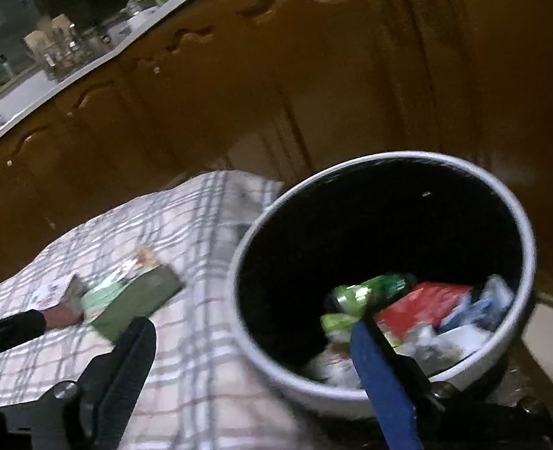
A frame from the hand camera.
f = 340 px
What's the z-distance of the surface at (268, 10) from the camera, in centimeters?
Around 59.8cm.
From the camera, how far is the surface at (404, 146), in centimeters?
Around 61.7cm.
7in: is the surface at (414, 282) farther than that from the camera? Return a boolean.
True
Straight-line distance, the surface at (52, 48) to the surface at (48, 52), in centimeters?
Around 2.8cm.
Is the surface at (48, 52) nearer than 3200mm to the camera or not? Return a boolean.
True
